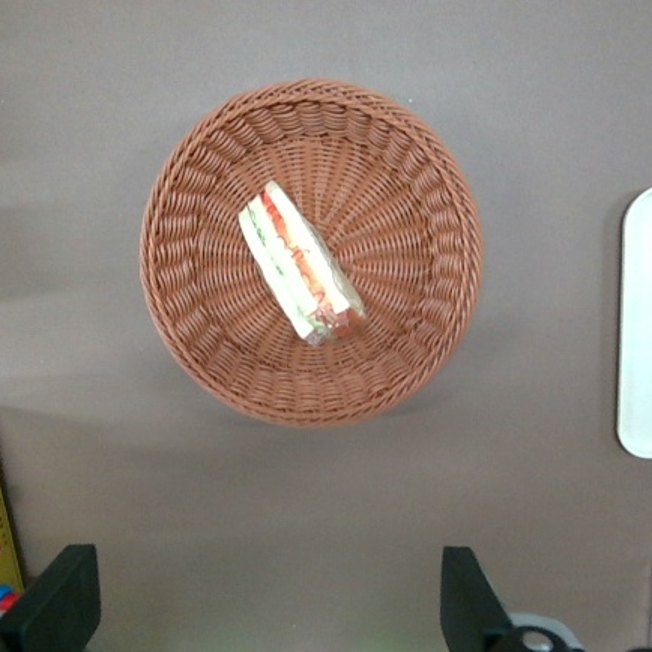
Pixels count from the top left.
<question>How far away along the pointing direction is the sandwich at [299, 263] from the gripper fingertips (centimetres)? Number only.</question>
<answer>31.2</answer>
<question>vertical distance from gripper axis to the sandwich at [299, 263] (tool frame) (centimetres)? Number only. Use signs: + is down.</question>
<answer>-8.4</answer>
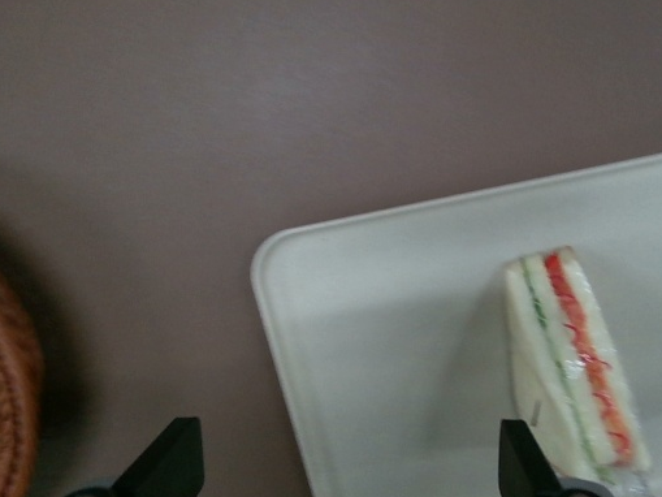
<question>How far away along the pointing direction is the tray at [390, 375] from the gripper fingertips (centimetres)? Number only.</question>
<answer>20.0</answer>
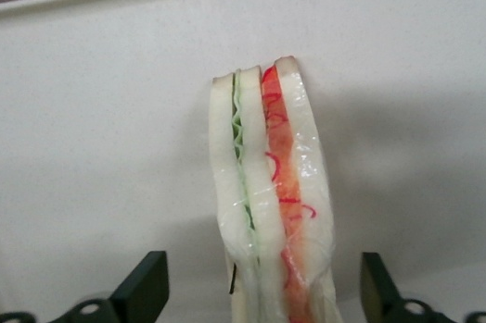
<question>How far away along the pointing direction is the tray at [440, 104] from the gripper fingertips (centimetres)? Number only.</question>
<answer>5.1</answer>
